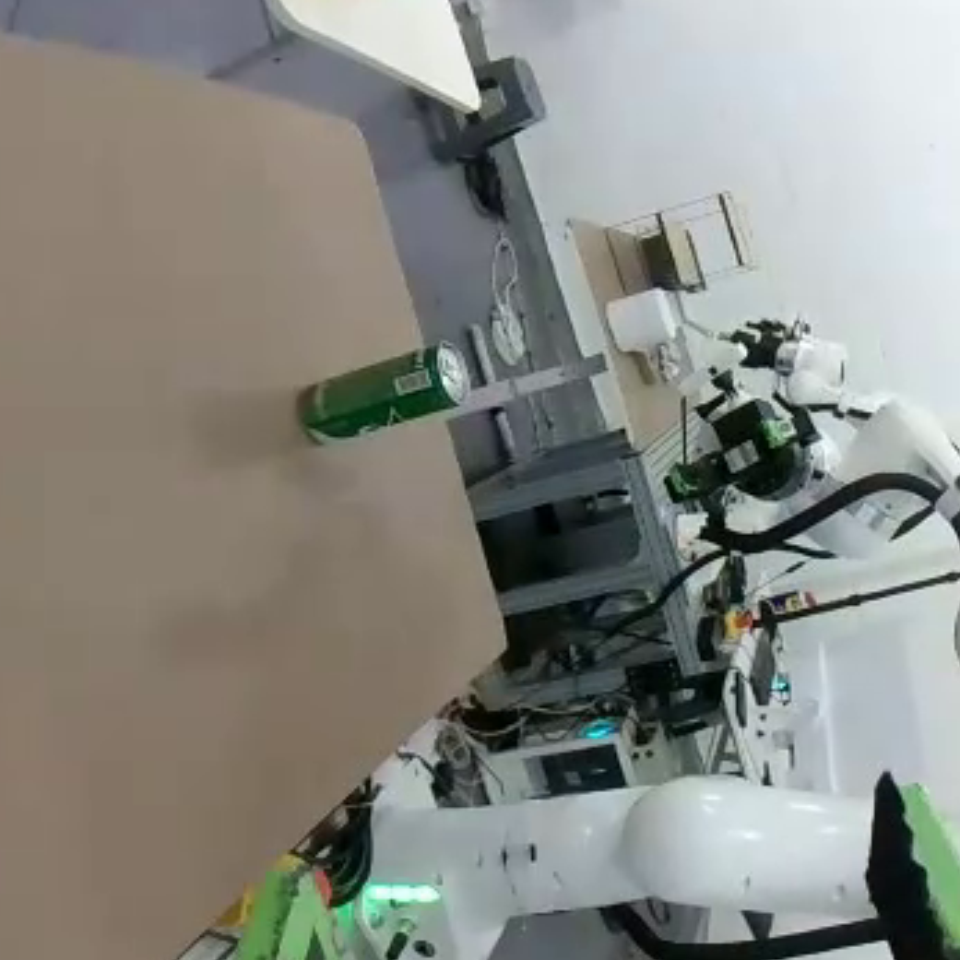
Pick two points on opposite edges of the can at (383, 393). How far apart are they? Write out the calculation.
True span: about 5.3 cm
Opposite edges: (377, 363), (391, 428)
Apparent span = sqrt((391 - 377)^2 + (428 - 363)^2) = 66 px
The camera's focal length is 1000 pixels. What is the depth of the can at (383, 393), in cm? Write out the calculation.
Distance = focal length * true span / apparent span = 1000 * 5.3 / 66 = 80.3 cm
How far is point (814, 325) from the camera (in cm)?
411.7
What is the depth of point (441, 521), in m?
1.004
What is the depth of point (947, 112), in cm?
360.5
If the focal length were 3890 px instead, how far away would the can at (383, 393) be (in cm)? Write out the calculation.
Distance = focal length * true span / apparent span = 3890 * 5.3 / 66 = 312.4 cm
